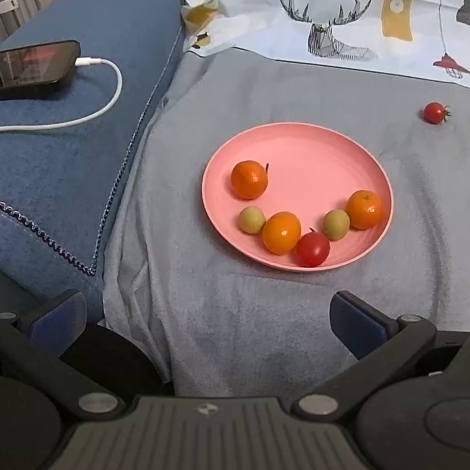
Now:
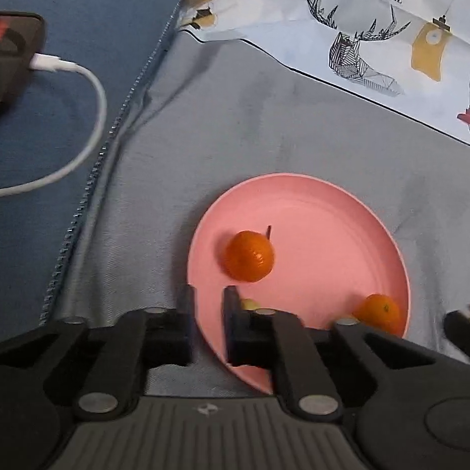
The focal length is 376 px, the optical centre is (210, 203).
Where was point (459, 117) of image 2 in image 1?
[435, 64]
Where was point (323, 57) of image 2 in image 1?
[302, 46]
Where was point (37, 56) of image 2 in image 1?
[77, 59]
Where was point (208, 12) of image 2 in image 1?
[205, 35]
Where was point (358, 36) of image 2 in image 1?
[331, 23]
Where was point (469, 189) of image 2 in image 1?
[450, 116]
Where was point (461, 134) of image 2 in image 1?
[438, 76]
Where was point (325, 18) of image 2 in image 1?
[301, 17]
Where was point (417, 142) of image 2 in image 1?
[394, 90]
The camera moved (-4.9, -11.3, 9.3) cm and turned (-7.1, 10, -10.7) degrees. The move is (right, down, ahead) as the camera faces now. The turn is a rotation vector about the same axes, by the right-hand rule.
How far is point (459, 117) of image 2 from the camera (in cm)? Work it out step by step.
In image 1: (435, 64)
Lens distortion: too large to triangulate
Depth: about 49.9 cm
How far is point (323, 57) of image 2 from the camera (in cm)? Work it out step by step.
In image 1: (302, 46)
Lens distortion: too large to triangulate
Depth: about 49.4 cm
